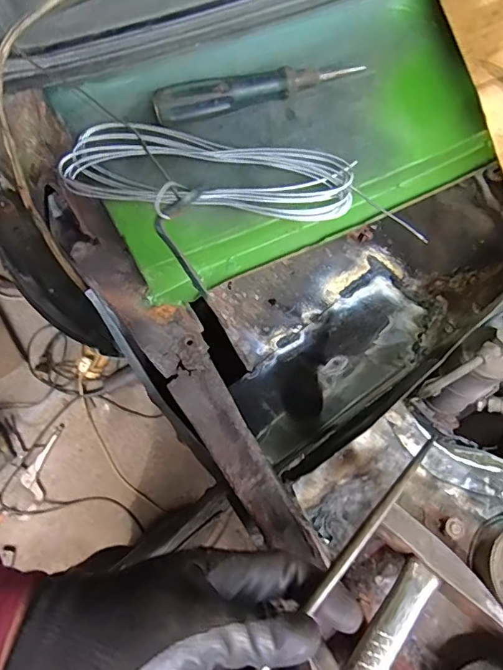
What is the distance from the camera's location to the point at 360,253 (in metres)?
0.486

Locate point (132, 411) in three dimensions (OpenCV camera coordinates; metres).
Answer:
(-0.344, 0.220, 1.361)

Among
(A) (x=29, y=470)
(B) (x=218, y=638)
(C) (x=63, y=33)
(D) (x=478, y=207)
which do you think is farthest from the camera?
(A) (x=29, y=470)

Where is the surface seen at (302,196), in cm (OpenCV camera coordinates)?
(3.6, -9.8, 33.4)

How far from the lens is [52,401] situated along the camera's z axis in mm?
1363

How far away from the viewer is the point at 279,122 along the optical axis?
359 mm

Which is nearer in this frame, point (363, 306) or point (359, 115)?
point (359, 115)

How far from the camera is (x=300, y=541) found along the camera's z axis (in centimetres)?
32.1

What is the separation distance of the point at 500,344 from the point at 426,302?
0.094 m

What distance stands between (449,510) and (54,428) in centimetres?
122.4

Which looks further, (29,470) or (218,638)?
(29,470)

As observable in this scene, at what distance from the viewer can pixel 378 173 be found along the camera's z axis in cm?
34.7

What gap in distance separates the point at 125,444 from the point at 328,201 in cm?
116.8

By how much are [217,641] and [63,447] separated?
1.248m

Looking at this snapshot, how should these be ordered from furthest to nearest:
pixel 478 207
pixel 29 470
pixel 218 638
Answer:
pixel 29 470, pixel 478 207, pixel 218 638

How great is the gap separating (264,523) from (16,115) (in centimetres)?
37.5

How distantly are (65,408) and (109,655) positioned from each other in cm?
125.5

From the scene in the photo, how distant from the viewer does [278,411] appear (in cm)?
42.0

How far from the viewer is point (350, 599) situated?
27.5cm

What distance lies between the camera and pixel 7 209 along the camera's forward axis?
47.7 cm

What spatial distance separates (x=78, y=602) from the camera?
21.5 centimetres

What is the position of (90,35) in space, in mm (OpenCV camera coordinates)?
(-121, -225, 354)

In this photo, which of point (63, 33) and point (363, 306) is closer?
point (63, 33)
